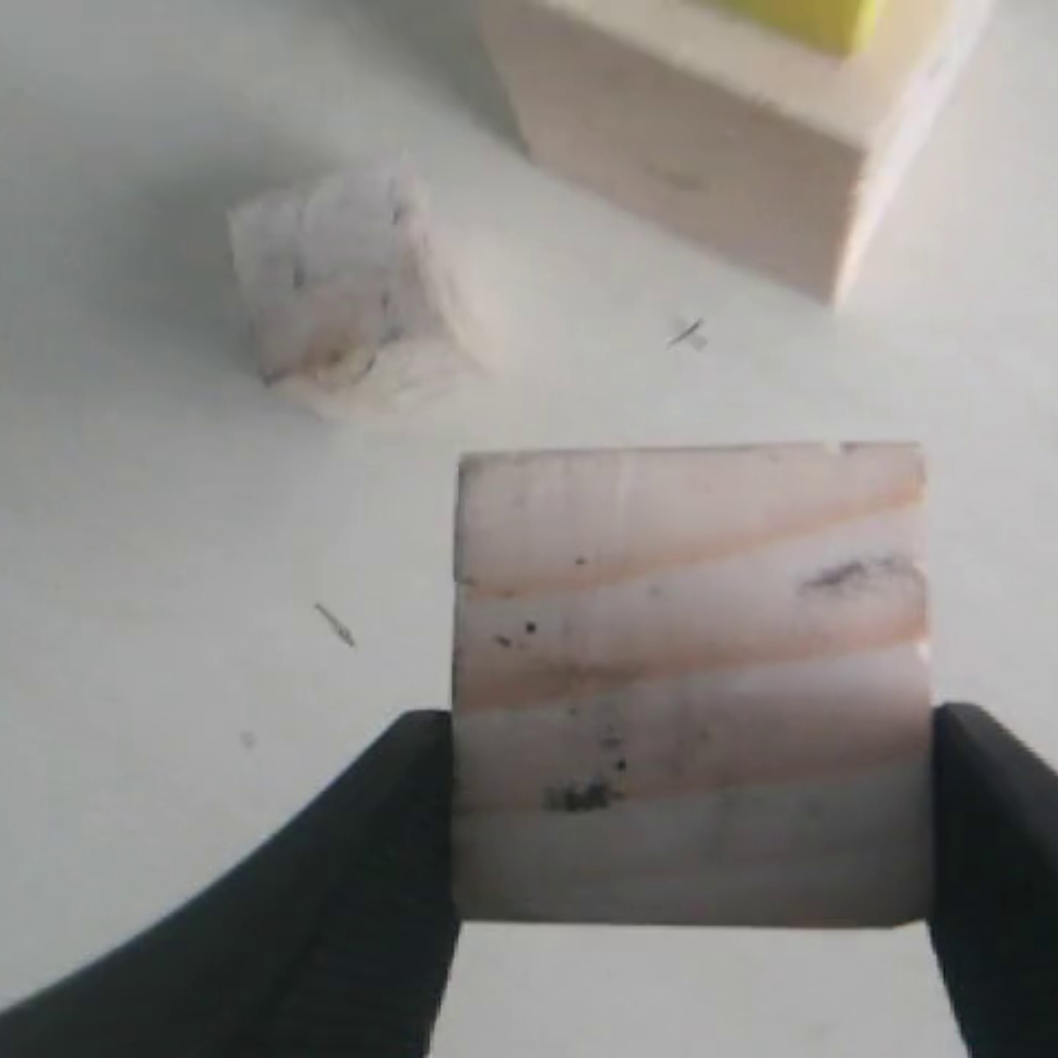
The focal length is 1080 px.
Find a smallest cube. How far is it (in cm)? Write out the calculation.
Position in the image: (340, 276)
Edges: (318, 183), (367, 371)
Apparent span = √((367 - 318)² + (371 - 183)²) = 194 px
Real span ≈ 4.0 cm
Distance = focal length · real span / apparent span = 1080 · 4.0 / 194 = 22.3 cm
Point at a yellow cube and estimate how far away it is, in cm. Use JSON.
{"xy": [825, 34], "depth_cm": 16.9}
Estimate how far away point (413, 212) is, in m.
0.224
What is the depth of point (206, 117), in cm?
27.4
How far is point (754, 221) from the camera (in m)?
0.224
